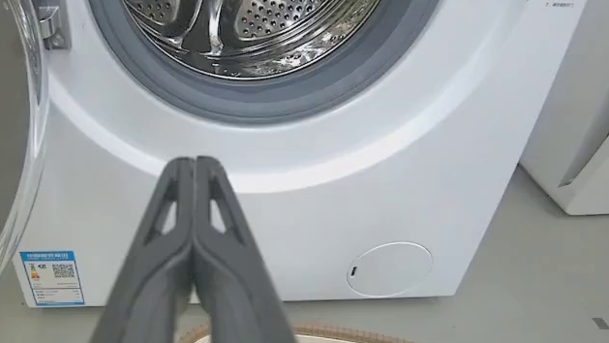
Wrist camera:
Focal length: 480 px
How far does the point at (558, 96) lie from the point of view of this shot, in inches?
37.1 in.
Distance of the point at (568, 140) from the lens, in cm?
93.5 cm.
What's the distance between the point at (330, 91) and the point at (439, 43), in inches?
4.6 in.
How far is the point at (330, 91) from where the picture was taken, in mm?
515 mm.
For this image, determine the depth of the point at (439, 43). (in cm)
50.8 cm.
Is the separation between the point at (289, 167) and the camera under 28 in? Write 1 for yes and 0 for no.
1
